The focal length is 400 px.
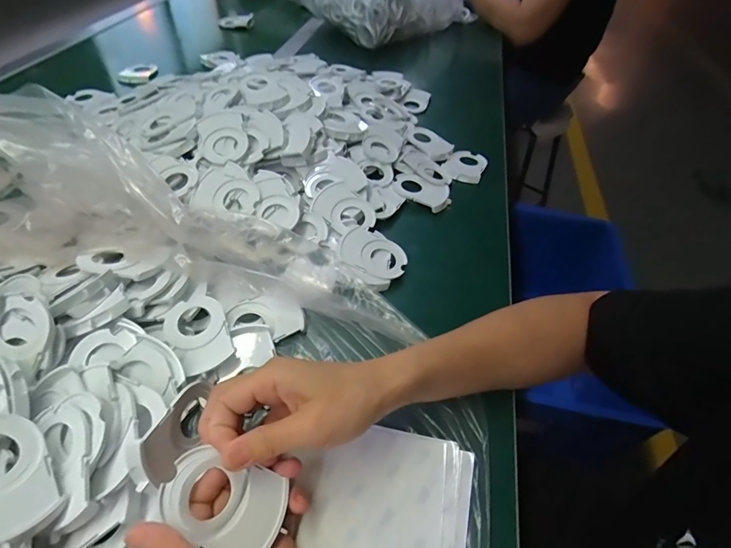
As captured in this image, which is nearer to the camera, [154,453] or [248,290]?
[154,453]

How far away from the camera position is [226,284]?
1.291 ft

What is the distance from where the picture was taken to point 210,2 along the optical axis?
216.0cm

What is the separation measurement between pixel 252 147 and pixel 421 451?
0.382m

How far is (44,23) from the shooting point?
6.467 feet

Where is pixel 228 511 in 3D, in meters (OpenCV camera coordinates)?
(-0.085, 0.147, 0.248)

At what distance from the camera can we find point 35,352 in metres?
0.309

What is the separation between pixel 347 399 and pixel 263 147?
34.3 centimetres

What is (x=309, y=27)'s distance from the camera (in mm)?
1026

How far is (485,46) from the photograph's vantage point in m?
0.994

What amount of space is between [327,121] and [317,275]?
263 millimetres

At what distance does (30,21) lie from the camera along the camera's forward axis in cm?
194.1

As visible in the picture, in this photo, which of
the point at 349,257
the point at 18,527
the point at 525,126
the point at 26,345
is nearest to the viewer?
the point at 18,527

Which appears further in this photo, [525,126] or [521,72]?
[525,126]

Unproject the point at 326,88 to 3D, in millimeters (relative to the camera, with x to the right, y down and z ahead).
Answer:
(-61, -294, 634)

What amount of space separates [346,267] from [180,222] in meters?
0.164

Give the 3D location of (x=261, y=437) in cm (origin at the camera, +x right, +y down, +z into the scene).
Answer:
(-6.4, 10.2, 24.9)

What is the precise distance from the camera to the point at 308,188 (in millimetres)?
491

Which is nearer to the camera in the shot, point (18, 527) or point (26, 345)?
point (18, 527)

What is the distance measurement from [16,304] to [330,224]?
28.8cm

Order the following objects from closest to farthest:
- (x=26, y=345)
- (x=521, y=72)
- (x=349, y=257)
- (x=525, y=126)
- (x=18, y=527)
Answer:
(x=18, y=527), (x=26, y=345), (x=349, y=257), (x=521, y=72), (x=525, y=126)

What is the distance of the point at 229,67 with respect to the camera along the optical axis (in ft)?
2.210

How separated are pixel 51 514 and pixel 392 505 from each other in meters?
0.218
